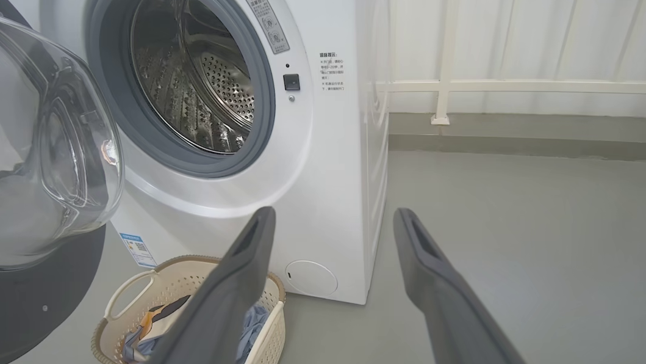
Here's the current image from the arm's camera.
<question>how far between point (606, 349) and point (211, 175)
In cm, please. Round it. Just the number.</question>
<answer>78</answer>
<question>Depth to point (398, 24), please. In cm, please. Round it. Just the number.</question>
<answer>114</answer>
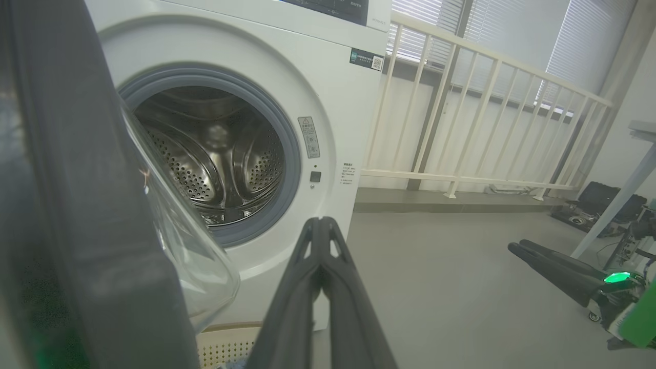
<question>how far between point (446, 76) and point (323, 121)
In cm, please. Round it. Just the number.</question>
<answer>138</answer>
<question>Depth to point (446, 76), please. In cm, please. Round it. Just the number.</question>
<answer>150</answer>
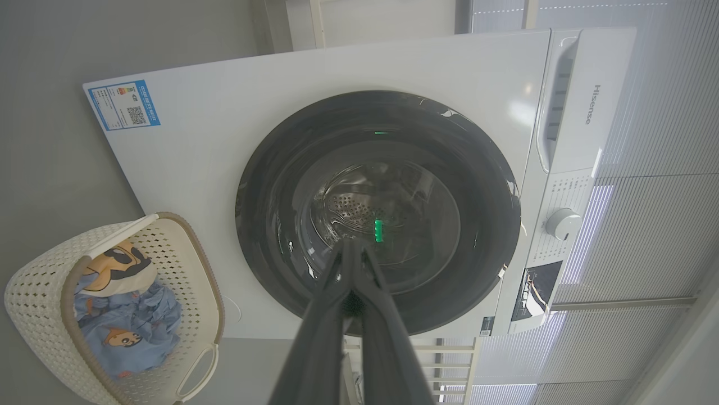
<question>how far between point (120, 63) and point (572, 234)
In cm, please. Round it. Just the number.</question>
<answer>89</answer>
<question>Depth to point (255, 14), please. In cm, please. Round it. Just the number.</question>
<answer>108</answer>
